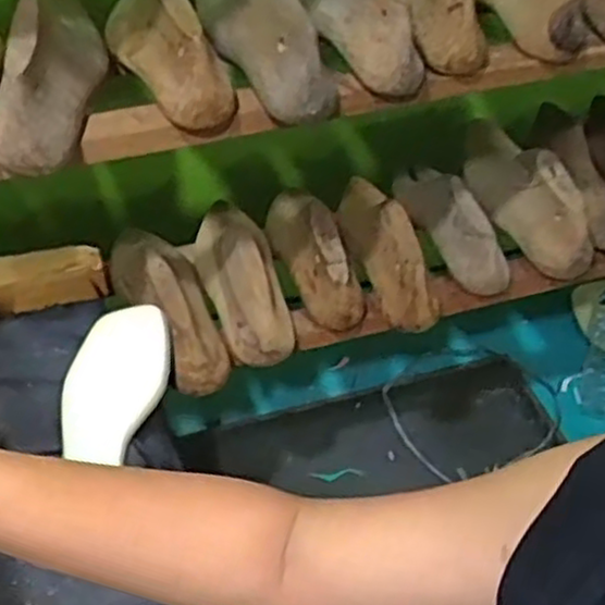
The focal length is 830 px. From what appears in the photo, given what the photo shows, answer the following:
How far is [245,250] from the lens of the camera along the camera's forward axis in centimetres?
76.5

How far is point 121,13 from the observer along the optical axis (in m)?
0.705

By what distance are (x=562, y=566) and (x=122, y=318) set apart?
49.8 centimetres

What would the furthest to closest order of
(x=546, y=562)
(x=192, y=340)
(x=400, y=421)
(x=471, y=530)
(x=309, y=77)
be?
(x=400, y=421) → (x=192, y=340) → (x=309, y=77) → (x=471, y=530) → (x=546, y=562)

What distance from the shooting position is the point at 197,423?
101.3 centimetres

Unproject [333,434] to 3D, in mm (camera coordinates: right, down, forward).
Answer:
(37, 157, 978)

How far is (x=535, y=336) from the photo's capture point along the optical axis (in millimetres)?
1081

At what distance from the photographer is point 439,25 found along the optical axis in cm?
64.4

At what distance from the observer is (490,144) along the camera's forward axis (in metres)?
1.051

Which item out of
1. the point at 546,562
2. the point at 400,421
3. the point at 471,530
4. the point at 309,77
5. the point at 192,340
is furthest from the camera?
the point at 400,421

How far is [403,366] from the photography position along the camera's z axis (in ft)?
3.470

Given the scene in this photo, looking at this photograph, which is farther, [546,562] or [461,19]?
[461,19]

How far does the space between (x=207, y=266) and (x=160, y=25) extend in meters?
0.271

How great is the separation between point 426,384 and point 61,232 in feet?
1.624

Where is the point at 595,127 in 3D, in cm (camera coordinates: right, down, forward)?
(32.9, -19.6, 93.4)

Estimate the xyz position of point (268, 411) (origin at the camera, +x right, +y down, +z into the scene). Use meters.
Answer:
(-0.043, 0.136, 1.023)

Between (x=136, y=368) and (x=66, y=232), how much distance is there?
41.7cm

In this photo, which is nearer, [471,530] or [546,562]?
[546,562]

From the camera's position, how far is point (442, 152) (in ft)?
3.468

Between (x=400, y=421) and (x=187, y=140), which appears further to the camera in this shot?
(x=400, y=421)

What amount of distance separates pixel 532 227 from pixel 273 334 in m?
0.284

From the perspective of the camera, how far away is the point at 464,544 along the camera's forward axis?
33.3cm

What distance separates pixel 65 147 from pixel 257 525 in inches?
12.55
